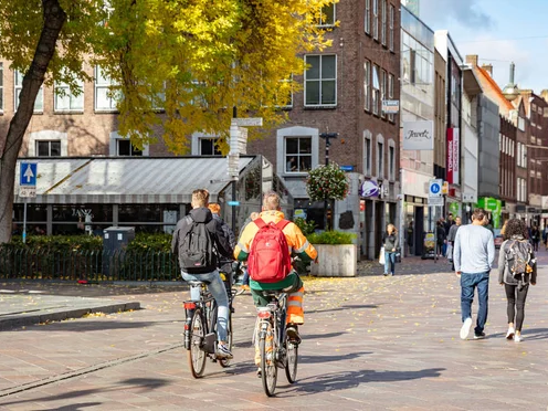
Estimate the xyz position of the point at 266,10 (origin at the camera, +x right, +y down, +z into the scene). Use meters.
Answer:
(-0.18, -4.96, 28.83)

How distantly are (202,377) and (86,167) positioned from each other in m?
24.7

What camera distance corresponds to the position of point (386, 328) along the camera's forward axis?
52.1 ft

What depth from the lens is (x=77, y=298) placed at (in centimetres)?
1962

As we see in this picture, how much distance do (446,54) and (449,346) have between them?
53704 millimetres

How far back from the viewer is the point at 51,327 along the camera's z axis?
1556cm

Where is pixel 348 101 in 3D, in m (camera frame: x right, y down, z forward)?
(2.82, -3.96, 42.95)

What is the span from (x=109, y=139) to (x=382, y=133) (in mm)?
11603

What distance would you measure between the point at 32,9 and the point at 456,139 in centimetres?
4353

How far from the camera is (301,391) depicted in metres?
9.75

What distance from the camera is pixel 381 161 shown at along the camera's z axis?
47884mm

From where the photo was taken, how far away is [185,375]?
10.8m

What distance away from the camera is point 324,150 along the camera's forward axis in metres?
42.9

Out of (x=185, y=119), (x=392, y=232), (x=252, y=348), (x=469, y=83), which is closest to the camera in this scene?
(x=252, y=348)

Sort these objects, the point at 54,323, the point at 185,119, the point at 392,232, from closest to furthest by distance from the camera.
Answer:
the point at 54,323 → the point at 392,232 → the point at 185,119

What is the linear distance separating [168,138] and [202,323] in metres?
20.5

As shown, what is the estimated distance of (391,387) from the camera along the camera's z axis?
10.0m

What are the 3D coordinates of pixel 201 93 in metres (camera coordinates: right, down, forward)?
(-1.76, -2.74, 27.60)

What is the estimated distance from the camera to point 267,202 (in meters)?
9.99

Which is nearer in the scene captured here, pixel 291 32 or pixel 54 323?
pixel 54 323

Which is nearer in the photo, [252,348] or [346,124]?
[252,348]

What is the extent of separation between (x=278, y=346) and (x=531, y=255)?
6.32 meters

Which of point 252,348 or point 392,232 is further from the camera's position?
point 392,232
